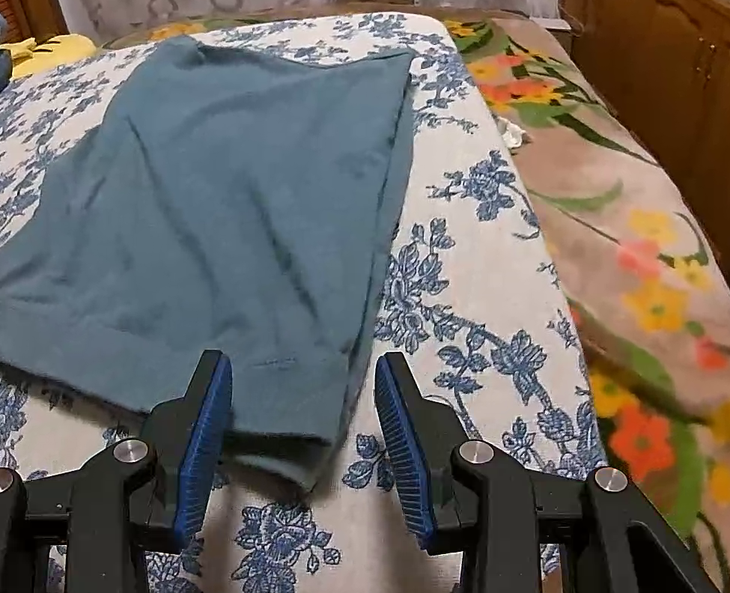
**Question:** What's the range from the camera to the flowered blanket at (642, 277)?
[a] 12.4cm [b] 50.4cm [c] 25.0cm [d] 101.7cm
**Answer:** [b]

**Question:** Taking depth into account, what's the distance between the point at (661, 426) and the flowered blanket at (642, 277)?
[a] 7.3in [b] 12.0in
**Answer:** [a]

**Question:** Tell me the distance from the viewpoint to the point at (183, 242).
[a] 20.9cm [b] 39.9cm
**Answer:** [a]

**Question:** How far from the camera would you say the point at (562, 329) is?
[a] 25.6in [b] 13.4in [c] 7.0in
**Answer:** [c]

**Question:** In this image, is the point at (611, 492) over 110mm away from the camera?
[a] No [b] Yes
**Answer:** [a]

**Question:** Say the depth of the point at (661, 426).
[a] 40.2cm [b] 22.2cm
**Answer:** [a]

